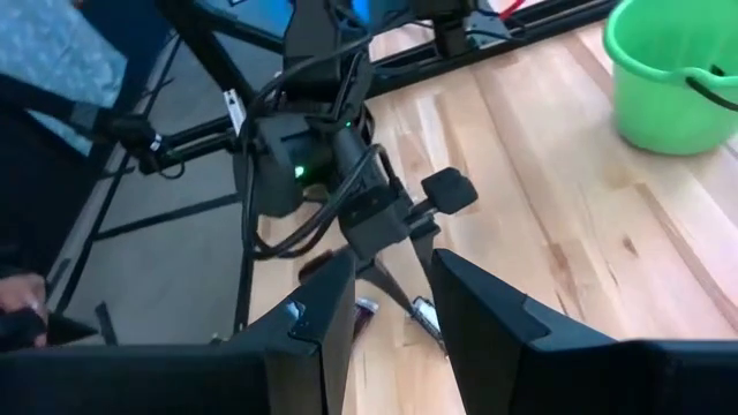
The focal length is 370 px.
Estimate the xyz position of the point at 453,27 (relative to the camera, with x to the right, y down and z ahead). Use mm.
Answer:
(132, -274, 574)

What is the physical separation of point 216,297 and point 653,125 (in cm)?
160.3

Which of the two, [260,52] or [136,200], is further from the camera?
[136,200]

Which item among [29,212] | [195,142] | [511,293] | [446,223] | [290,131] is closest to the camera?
[511,293]

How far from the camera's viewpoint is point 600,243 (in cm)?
39.0

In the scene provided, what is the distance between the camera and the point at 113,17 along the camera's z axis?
102.87 inches

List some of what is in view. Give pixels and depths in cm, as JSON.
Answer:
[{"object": "green bucket", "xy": [679, 72], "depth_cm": 30.9}]

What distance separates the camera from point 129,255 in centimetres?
194.4

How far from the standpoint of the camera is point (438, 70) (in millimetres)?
621

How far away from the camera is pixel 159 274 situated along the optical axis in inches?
70.32

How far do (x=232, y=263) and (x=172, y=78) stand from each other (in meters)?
1.888

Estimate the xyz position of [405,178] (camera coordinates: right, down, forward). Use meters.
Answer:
(0.053, -0.038, 0.527)

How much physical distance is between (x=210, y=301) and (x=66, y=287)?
100.5 cm

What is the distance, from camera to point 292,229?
1.777 feet

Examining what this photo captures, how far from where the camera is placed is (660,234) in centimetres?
37.5

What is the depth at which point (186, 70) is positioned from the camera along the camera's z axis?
110.33 inches

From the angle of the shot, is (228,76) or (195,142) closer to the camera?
(228,76)

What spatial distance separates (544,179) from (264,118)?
1.109ft
